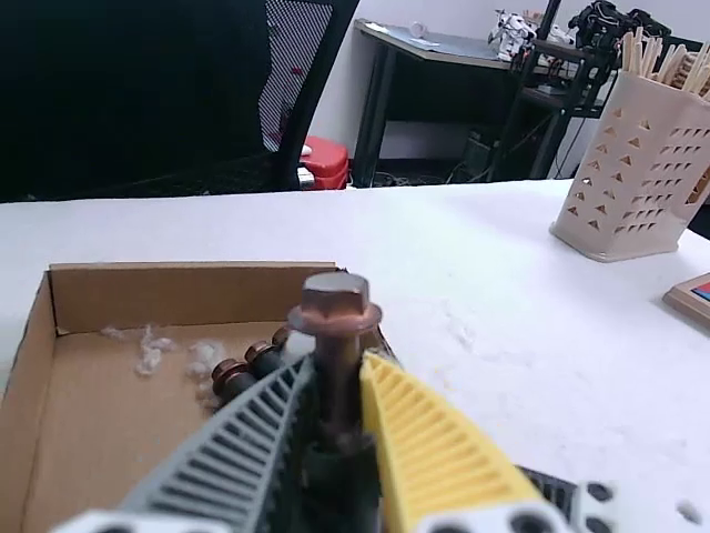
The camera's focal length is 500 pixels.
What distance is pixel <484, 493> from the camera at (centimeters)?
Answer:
I'd say 7.8cm.
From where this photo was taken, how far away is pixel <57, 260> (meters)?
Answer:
About 0.381m from the camera.
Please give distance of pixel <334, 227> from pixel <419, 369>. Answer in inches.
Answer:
About 7.7in.
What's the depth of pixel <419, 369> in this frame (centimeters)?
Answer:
It's about 32.1cm away.
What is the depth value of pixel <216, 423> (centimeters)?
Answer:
I'd say 9.6cm.
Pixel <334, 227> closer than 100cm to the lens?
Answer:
yes
